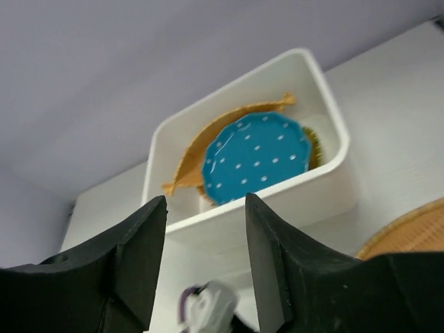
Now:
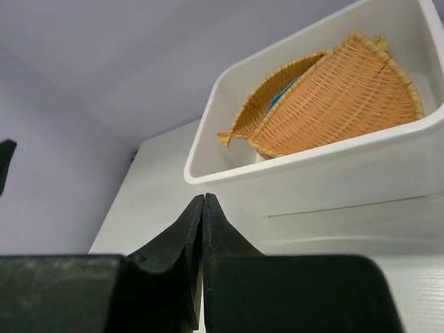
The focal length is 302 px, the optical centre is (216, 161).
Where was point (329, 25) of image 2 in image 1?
[246, 83]
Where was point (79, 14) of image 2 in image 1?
[2, 79]
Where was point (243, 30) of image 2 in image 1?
[171, 85]
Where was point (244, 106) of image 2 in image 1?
[183, 158]
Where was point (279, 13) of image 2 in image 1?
[201, 70]
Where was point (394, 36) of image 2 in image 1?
[296, 89]
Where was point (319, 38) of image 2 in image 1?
[239, 94]
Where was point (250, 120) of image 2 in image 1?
[189, 169]
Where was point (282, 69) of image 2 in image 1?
[213, 123]
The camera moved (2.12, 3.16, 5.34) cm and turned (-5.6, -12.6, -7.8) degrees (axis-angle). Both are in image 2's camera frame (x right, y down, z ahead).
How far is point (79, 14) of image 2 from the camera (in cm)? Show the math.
Same point in image 1: (2, 79)
Lens distortion: small
Without the rotation = (2, 79) rotated by (5.6, 12.6, 7.8) degrees = (98, 36)
Parallax in y = 36 - 14 = 22 px
Pixels from centre = 36 - 161 = -125 px
Depth = (focal length * move down - pixels from centre * move ahead) / parallax = (302 * 3.16 - (-125) * 5.34) / 22 = (954.32 - (-667.5)) / 22 = 1621.82 / 22 = 73.7 cm
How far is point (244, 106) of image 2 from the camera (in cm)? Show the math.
Same point in image 1: (183, 158)
Lens distortion: small
Without the rotation = (183, 158) rotated by (5.6, 12.6, 7.8) degrees = (252, 128)
Parallax in y = 128 - 106 = 22 px
Pixels from centre = 128 - 161 = -33 px
Depth = (focal length * move down - pixels from centre * move ahead) / parallax = (302 * 3.16 - (-33) * 5.34) / 22 = (954.32 - (-176.22)) / 22 = 1130.54 / 22 = 51.4 cm
